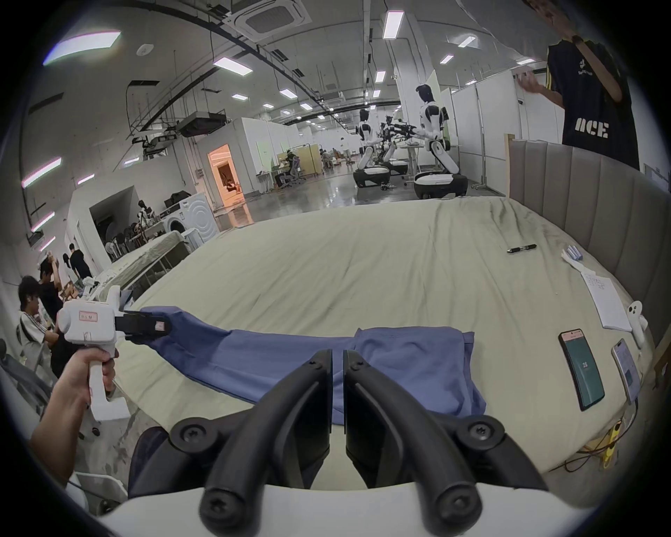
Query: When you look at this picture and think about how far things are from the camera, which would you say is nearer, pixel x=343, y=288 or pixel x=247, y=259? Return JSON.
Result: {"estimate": "pixel x=343, y=288"}
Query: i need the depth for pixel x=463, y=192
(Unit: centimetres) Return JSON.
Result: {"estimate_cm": 205.9}
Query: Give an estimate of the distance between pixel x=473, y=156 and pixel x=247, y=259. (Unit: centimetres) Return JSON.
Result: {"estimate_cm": 383.7}
